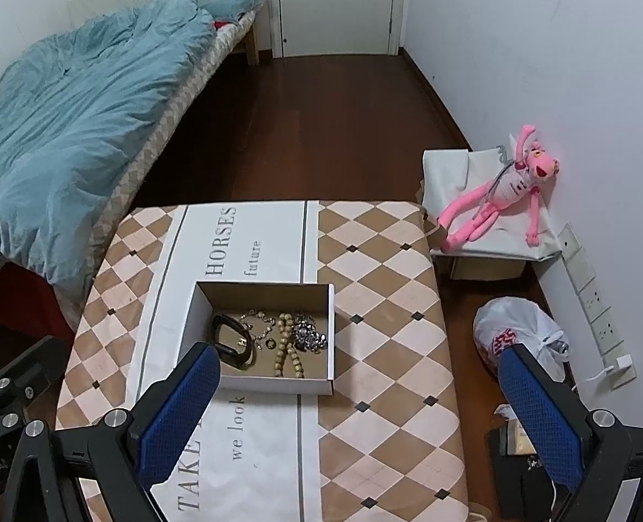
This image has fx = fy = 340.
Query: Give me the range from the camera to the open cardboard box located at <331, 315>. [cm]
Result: 37.3
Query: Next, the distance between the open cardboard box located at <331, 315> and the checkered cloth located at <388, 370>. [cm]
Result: 10.9
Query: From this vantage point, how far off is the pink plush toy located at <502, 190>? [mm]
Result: 825
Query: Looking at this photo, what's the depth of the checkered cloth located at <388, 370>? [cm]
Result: 40.1
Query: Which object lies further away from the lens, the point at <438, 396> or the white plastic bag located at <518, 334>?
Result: white plastic bag located at <518, 334>
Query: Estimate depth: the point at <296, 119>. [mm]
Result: 1589
